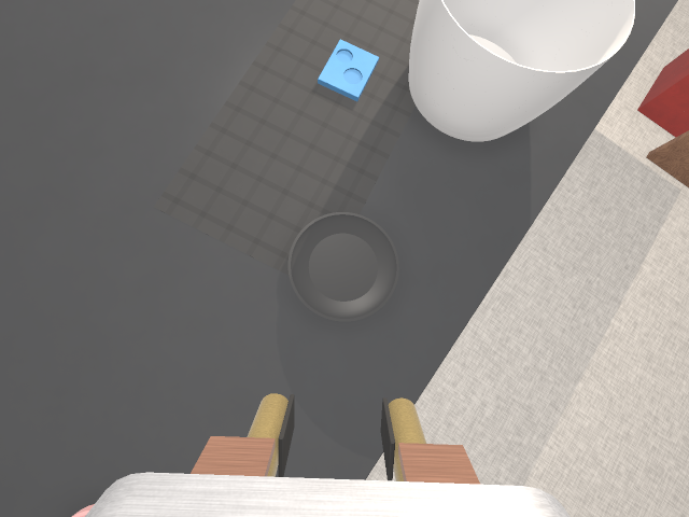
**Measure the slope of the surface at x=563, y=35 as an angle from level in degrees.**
83°

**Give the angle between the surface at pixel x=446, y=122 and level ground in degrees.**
77°

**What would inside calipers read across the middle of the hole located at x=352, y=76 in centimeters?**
3 cm

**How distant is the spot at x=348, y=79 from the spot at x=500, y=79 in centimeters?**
25 cm

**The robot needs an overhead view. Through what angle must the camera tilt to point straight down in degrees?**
14°

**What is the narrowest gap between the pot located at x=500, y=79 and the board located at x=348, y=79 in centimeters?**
5 cm

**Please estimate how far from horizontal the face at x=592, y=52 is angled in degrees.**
86°

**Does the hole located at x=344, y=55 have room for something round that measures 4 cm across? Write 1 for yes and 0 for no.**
0

